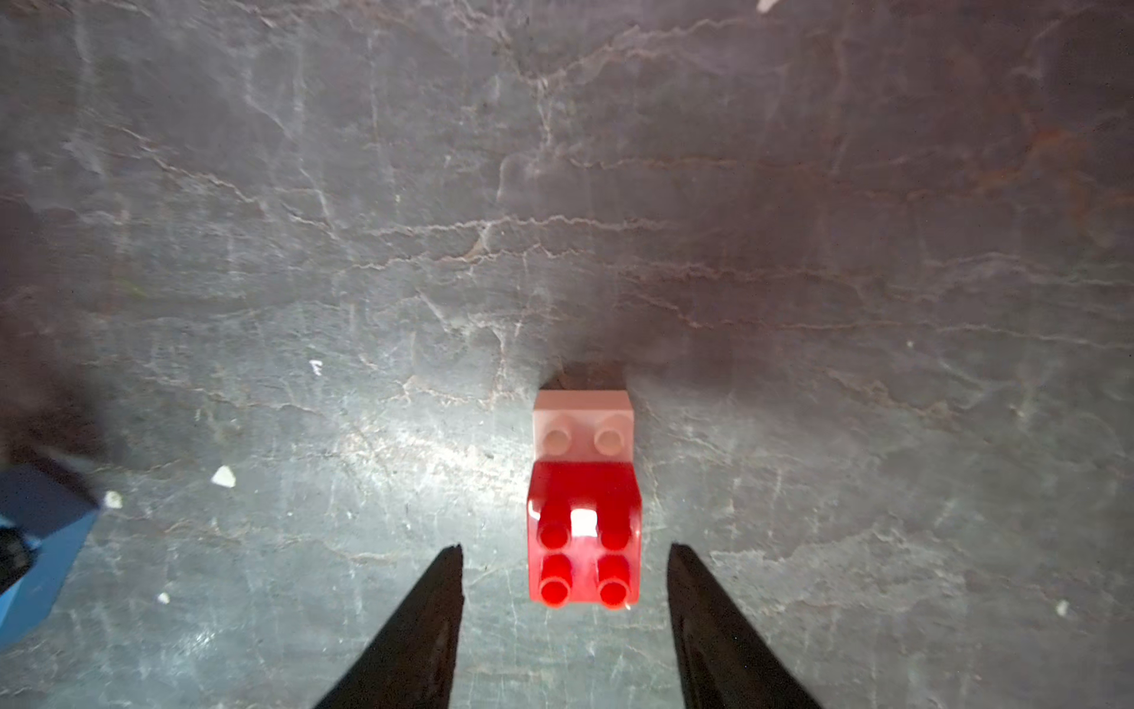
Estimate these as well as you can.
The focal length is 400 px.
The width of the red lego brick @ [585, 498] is 0.031 m.
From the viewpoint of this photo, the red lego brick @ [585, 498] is 0.111 m away.
